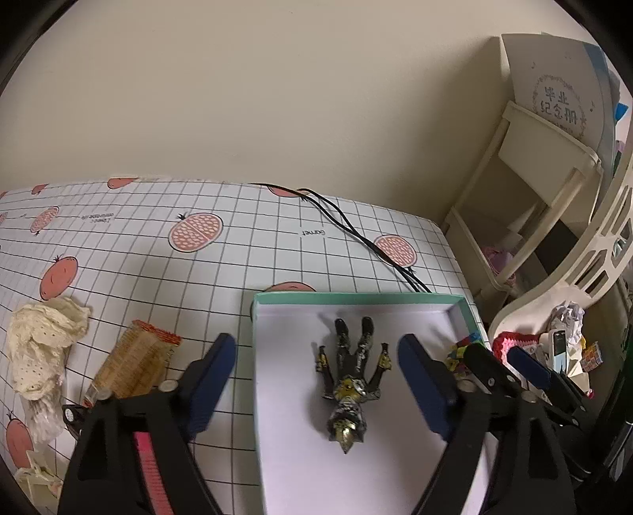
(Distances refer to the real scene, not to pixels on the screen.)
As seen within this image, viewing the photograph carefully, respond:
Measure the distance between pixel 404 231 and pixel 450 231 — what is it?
0.626 feet

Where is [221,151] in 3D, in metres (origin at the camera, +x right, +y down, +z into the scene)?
(-0.159, -0.206, 0.355)

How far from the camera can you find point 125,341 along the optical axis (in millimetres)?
140

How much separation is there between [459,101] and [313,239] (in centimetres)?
35.3

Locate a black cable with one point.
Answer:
[356, 234]

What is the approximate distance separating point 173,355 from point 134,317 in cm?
5.7

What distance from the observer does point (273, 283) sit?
24.0 centimetres

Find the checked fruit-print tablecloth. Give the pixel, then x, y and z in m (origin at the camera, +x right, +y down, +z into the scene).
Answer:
(158,254), at (-0.171, -0.020, 0.226)

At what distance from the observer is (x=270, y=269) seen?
0.814ft

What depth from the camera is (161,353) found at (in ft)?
0.492

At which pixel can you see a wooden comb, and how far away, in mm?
[135, 365], 131 mm

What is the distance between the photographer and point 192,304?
202 millimetres

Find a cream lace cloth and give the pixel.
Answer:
(44, 349)

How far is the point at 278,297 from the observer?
197mm

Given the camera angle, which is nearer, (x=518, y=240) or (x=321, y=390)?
(x=321, y=390)

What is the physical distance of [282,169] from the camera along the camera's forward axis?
15.52 inches

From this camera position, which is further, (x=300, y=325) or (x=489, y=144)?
(x=489, y=144)

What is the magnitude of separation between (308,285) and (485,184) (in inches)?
17.07

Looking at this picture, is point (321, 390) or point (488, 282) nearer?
point (321, 390)

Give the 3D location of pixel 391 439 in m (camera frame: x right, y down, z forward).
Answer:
(0.063, 0.137, 0.159)

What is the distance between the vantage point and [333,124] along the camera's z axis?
1.099ft
